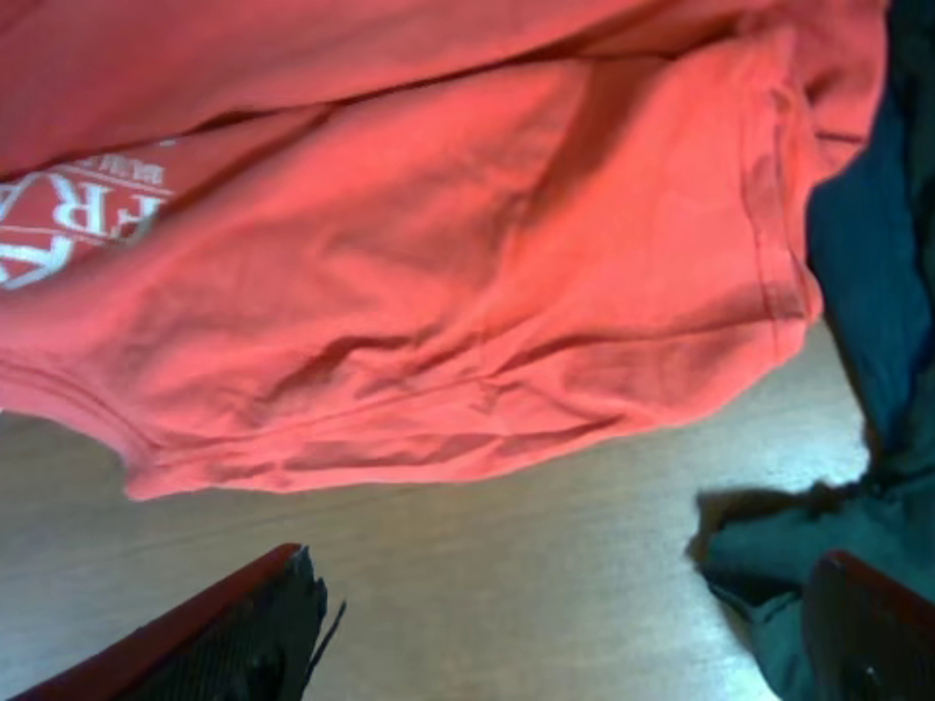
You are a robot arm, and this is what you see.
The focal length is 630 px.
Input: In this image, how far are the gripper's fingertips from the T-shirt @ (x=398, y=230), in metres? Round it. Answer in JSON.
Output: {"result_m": 0.23}
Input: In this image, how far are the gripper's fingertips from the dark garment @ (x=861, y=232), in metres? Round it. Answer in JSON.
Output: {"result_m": 0.26}
